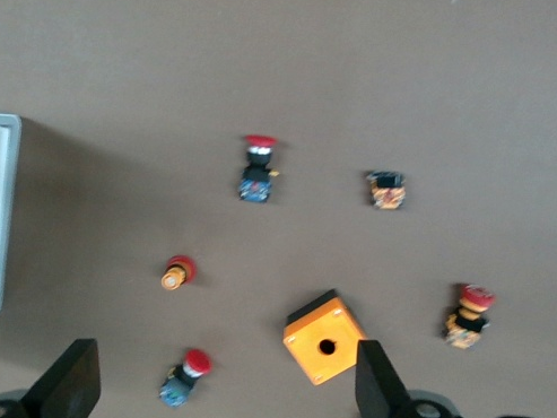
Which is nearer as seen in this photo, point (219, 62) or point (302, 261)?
point (219, 62)

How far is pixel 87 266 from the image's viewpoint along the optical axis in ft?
1.92

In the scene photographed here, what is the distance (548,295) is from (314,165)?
33.7 centimetres

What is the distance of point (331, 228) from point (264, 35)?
24.9 centimetres

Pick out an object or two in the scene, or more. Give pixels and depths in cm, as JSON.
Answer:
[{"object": "red-capped button", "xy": [183, 376], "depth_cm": 58.2}]

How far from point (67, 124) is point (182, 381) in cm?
36.9

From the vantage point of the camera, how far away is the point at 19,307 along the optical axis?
60.4cm

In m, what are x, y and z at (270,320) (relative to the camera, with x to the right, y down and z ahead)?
(-0.011, 0.148, 0.585)

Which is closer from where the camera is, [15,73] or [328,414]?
[15,73]

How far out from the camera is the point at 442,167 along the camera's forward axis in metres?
0.54

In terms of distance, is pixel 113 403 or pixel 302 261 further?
pixel 113 403

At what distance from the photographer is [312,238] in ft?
1.84

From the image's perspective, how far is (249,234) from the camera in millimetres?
565

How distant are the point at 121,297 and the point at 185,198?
0.553 feet

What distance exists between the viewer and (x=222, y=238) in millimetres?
568

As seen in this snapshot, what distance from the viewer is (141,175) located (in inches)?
21.97

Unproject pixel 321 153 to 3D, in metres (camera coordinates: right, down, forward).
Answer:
(0.052, -0.069, 0.540)

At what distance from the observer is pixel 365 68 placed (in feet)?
1.70
